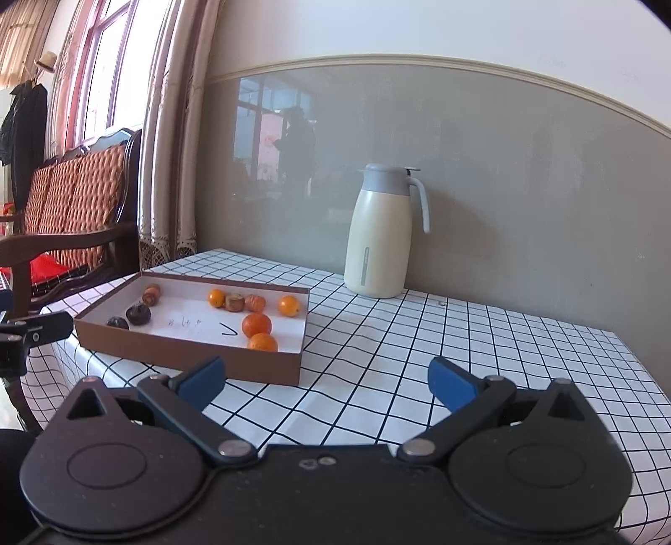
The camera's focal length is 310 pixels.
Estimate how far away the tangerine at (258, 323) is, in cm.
44.0
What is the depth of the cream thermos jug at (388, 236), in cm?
63.9
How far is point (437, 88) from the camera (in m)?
0.595
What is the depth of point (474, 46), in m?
0.530
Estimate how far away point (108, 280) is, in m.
0.871
